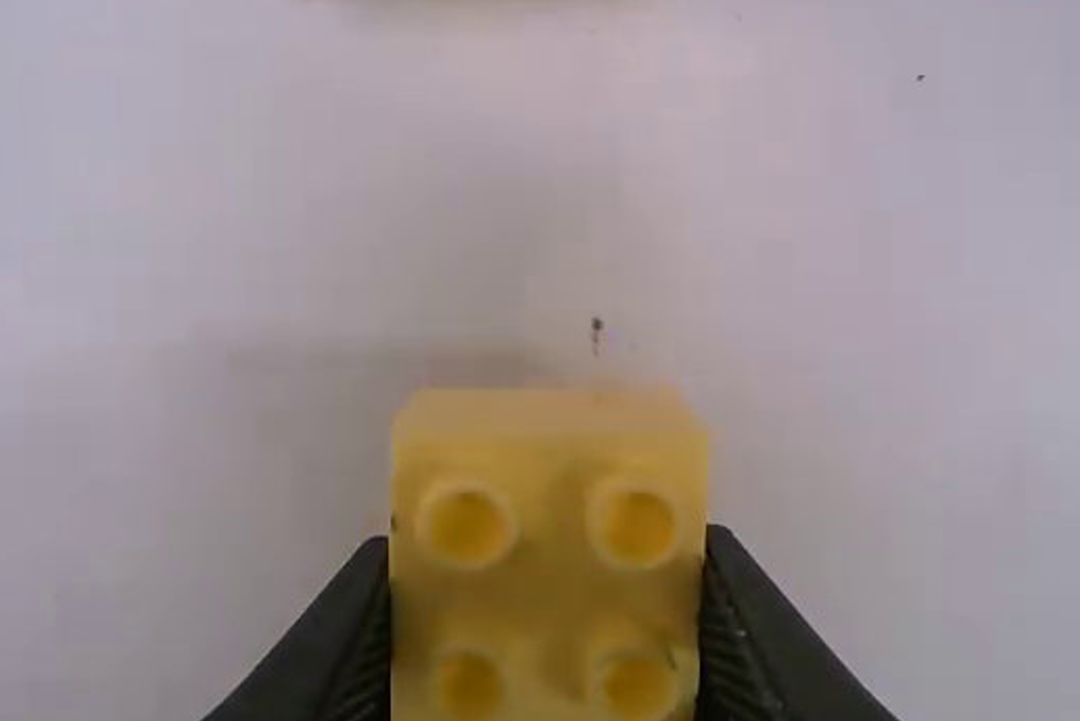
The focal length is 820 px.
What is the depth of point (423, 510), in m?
0.078
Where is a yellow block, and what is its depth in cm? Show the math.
Location: (550, 506)
Edges: (391, 584), (698, 584)
Span in pixels = 698 − 391 = 307 px
Physical span ≈ 3.0 cm
Distance from the camera = focal length × physical span ÷ span in pixels = 820 × 3.0 ÷ 307 = 8.0 cm
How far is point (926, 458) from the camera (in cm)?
11.8
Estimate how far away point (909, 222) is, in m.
0.115
